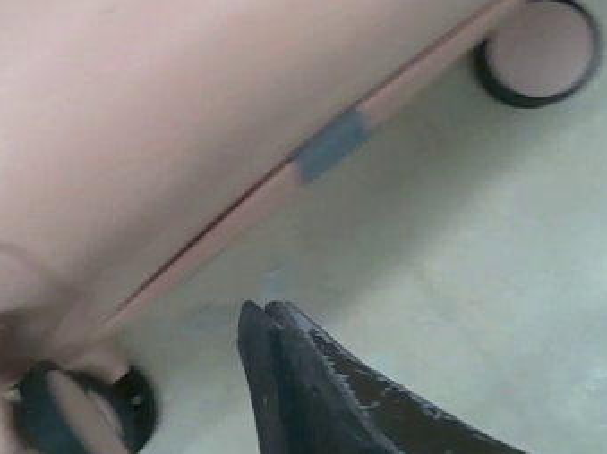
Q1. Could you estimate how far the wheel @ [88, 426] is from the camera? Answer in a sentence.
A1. From where the picture was taken, the wheel @ [88, 426] is about 9.4 in away.

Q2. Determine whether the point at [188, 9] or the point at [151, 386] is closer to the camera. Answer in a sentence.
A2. Measured from the camera, the closer of the point at [188, 9] and the point at [151, 386] is the point at [188, 9].

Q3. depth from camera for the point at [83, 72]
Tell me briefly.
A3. The scene depth at the point at [83, 72] is 7.8 in.

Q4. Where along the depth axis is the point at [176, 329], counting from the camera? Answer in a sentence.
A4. Seen from the camera, the point at [176, 329] lies at a depth of 16.3 in.

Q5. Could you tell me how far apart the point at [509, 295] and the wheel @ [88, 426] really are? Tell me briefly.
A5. The point at [509, 295] and the wheel @ [88, 426] are 10.3 in apart.

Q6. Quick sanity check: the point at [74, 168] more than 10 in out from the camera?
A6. No.

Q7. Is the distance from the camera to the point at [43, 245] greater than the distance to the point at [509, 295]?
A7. No.

